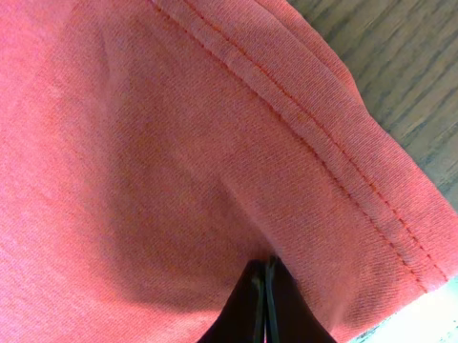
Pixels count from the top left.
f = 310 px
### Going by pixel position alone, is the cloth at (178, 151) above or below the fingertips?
Above

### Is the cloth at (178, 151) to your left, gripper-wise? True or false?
True

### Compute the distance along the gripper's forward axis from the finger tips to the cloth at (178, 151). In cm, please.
1.5 cm

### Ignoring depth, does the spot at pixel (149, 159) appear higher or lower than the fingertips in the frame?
Higher

